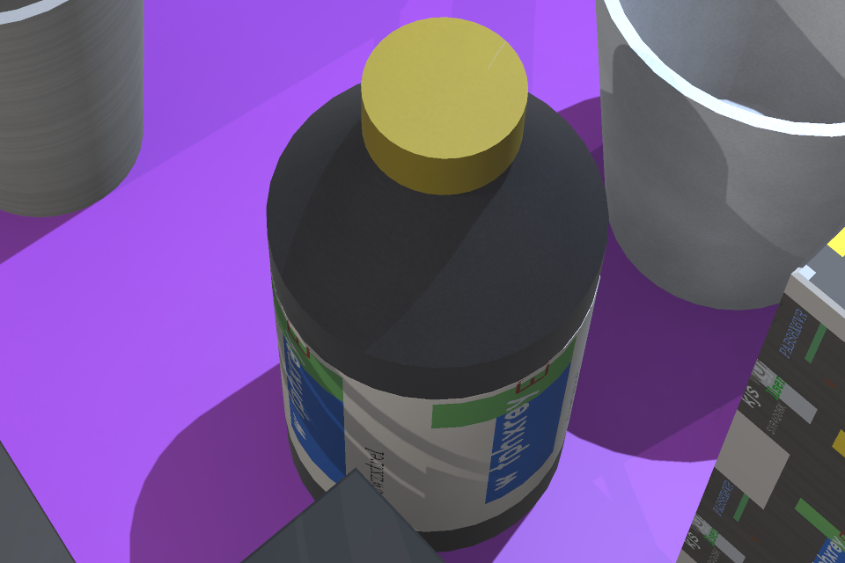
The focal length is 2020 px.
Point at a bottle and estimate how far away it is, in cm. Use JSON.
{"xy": [435, 281], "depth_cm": 37.9}
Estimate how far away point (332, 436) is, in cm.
43.8
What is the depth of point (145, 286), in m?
0.513
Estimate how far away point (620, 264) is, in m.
0.519
